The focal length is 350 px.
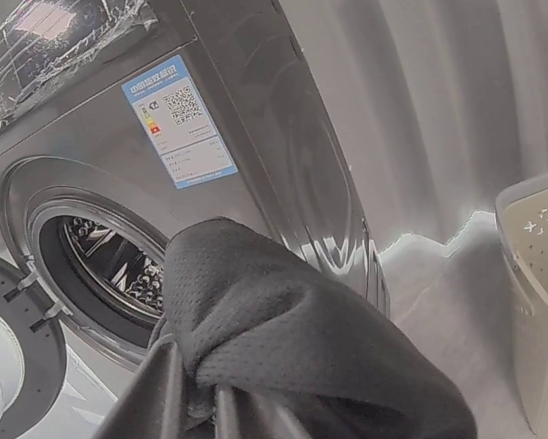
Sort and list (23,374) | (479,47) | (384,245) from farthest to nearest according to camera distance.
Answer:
(384,245)
(479,47)
(23,374)

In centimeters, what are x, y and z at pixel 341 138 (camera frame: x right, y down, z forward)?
(16.4, -18.7, 82.5)

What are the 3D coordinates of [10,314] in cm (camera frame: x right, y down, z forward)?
(-45.0, 19.0, 50.9)

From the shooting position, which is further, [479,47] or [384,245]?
[384,245]

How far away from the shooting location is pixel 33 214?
0.434 metres

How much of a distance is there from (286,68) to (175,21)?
0.250m

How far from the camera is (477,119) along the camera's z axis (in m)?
0.792

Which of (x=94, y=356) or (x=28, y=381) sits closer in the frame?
(x=28, y=381)

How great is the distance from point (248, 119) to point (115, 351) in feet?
1.772

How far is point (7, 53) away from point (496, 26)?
2.755ft

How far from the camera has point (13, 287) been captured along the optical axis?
50.6 centimetres

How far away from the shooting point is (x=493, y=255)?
85.5cm

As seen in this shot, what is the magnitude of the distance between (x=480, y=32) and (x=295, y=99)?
50.1 centimetres

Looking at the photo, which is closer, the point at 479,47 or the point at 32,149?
the point at 32,149

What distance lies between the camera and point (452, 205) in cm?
89.2

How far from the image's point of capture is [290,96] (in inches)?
17.32

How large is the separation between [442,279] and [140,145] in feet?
2.687

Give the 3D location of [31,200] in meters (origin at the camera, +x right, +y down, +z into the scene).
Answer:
(-0.342, -0.016, 0.424)

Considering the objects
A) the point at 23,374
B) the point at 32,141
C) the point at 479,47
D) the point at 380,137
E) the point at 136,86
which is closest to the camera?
the point at 136,86

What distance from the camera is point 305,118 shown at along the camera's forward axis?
483mm

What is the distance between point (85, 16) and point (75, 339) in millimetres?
663

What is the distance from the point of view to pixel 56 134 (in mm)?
318

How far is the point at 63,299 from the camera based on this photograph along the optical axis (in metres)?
0.564
